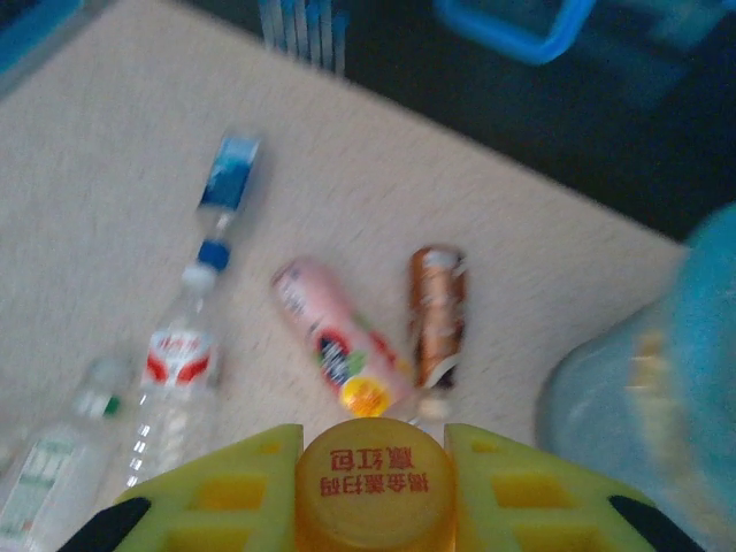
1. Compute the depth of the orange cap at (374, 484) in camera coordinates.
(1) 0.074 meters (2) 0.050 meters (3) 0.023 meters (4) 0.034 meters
1
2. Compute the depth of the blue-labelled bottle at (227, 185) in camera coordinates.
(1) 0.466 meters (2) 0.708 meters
1
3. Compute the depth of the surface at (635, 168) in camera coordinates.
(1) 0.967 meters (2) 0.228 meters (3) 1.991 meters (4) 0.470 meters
4
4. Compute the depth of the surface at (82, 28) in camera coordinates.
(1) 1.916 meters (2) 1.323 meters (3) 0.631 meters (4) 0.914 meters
3
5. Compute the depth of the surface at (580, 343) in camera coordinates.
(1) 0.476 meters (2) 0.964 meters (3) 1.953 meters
1
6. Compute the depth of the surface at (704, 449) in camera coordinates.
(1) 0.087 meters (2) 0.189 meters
2
